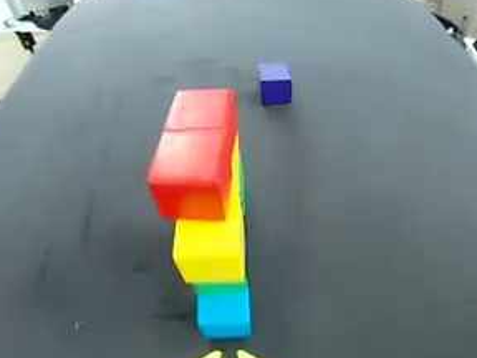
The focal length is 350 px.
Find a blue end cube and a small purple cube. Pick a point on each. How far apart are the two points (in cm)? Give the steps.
Blue end cube: pixel (224, 319), depth ≈ 19.6 cm
Small purple cube: pixel (275, 83), depth ≈ 31.3 cm
Gap across the image ≈ 19.4 cm
Depth gap = 31.3 - 19.6 = 11.7 cm
Total distance = √(gap across the image² + depth gap²) = √(19.4² + 11.7²) = 22.7 cm
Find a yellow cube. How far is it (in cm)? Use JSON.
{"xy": [209, 247], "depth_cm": 15.5}
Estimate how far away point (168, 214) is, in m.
0.155
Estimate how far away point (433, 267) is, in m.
0.229
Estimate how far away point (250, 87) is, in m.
0.353
